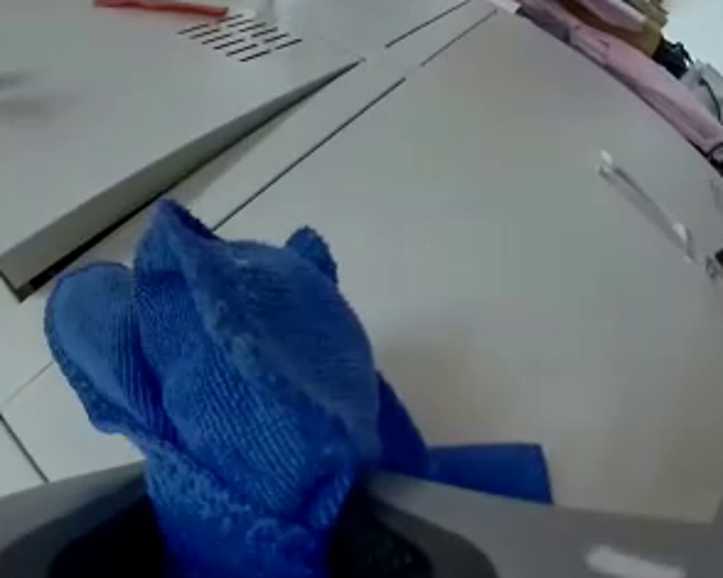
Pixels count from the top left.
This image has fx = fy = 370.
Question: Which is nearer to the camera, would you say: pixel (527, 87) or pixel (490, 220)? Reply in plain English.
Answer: Pixel (490, 220) is the nearer one.

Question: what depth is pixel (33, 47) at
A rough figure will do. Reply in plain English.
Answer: 5 inches.

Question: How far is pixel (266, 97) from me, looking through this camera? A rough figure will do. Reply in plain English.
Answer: I'd say 7 inches.

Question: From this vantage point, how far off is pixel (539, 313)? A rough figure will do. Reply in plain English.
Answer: I'd say 7 inches.

